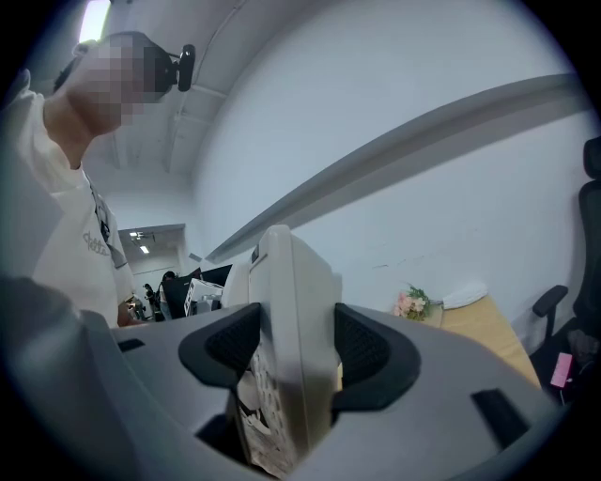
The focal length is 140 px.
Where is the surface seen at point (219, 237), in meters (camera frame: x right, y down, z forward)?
(-0.935, -0.004, 1.514)

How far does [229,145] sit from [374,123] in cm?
133.5

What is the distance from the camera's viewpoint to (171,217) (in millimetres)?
1980

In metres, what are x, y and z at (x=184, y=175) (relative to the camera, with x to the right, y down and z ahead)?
(-2.371, -1.283, 2.297)

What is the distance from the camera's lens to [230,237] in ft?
4.34

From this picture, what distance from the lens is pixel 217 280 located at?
1.38 m

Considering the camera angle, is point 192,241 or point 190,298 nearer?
point 190,298

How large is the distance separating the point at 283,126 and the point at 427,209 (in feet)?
2.86

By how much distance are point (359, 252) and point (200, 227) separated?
7.990 feet

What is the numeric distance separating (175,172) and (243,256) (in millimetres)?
2440

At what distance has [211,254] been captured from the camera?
1912 mm

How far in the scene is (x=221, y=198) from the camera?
136.6cm

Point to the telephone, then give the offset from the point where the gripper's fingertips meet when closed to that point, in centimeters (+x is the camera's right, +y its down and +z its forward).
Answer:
(281, 338), offset (-0.3, 0.3, -3.8)

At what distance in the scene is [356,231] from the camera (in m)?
0.70

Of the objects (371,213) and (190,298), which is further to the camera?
(371,213)

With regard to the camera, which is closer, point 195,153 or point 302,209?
point 302,209

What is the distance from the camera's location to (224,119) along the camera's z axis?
4.108ft

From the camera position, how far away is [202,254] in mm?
2193
